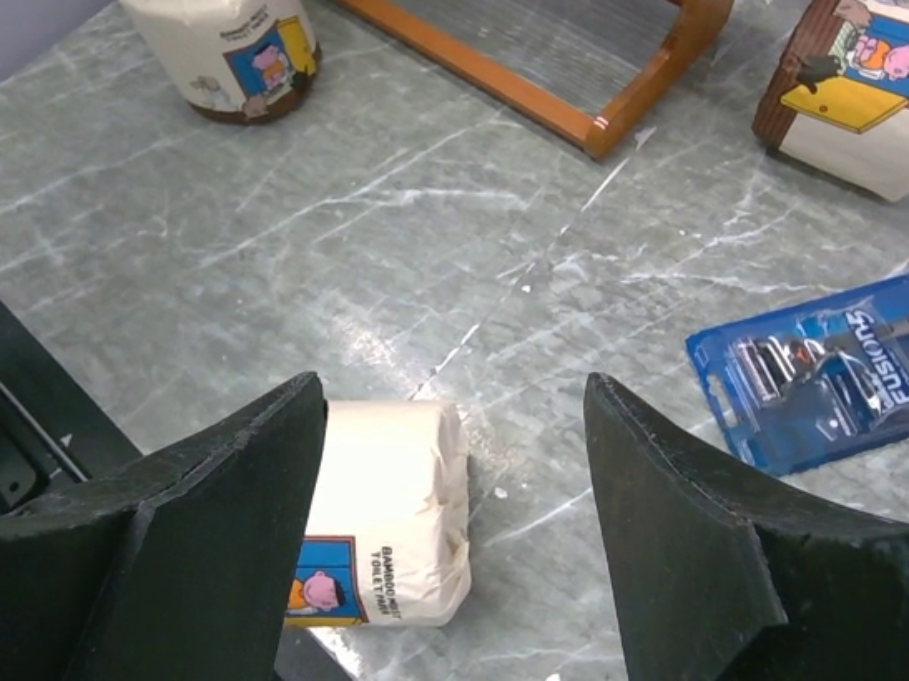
The end cream-and-brown-wrapped roll at 881,75 sits 394 mm from the gripper's fingertips.
The lateral shift required before the jaws line up with the blue packet at 815,382 is 218 mm to the right.
To be level with the white roll at 386,545, the gripper must still advance 26 mm.
In camera coordinates, the blue packet at 815,382 has a depth of 408 mm.
